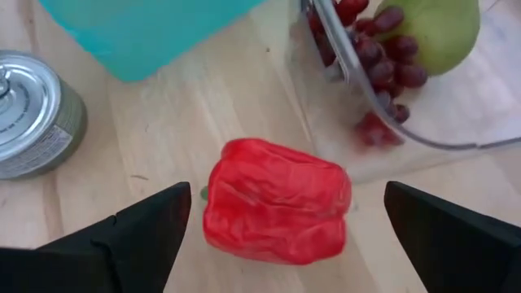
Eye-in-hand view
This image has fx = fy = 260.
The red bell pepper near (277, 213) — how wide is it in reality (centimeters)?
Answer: About 7 cm, judging by the image.
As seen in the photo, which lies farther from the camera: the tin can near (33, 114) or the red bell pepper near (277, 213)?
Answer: Probably the tin can.
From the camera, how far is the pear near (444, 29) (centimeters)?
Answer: That's 18 cm.
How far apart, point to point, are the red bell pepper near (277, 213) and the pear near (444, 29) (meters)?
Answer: Roughly 0.17 m in a straight line.
